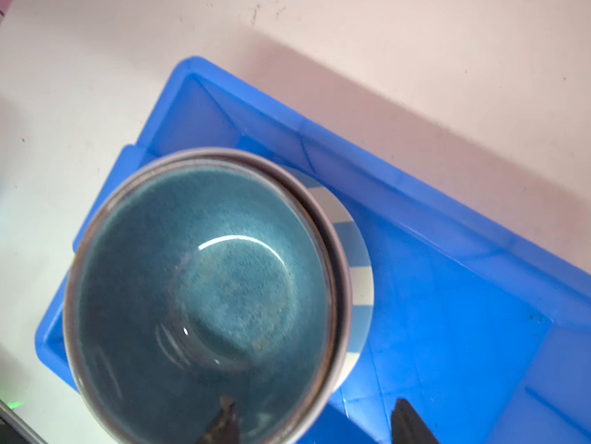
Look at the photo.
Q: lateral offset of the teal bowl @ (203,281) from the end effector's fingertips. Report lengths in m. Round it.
0.08 m to the left.
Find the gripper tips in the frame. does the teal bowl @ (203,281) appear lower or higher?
Higher.
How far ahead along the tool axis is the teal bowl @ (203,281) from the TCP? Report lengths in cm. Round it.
11 cm.
